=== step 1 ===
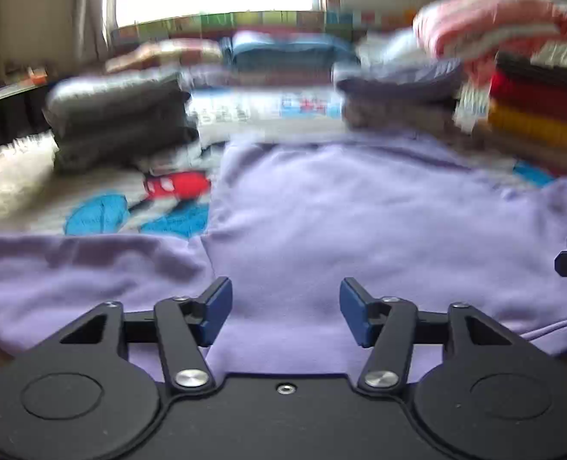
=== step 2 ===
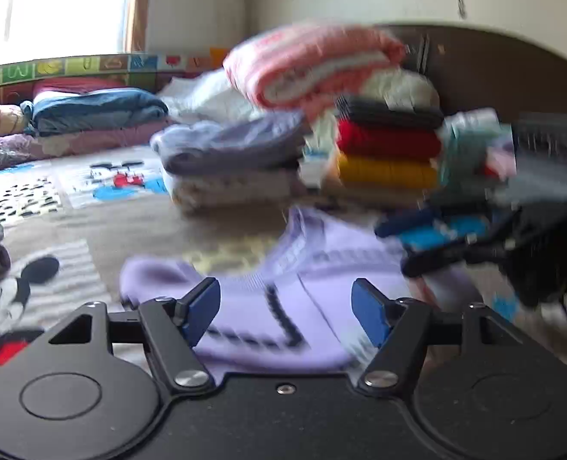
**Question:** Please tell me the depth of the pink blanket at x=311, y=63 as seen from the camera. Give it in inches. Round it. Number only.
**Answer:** 36

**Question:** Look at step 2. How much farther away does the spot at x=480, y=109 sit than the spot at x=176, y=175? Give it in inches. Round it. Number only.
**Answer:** 20

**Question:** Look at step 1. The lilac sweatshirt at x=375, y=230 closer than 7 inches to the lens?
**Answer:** No

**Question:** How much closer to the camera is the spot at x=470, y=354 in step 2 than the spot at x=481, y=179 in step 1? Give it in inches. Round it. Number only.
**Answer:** 11

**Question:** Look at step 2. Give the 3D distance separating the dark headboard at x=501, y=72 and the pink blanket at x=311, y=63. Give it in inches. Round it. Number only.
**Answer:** 27

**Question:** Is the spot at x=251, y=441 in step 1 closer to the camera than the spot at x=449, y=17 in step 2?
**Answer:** Yes

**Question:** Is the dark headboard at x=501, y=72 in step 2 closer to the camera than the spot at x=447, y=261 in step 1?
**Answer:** No

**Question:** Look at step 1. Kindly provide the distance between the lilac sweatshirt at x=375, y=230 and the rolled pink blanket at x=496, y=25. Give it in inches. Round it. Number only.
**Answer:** 39

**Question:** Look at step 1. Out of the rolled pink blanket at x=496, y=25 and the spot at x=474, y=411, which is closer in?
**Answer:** spot at x=474, y=411

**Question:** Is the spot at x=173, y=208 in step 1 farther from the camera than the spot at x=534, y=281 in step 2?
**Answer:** Yes

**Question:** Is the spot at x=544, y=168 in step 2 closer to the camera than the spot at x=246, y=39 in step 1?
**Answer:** Yes

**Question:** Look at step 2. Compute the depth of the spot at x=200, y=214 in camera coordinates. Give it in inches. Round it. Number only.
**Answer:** 19

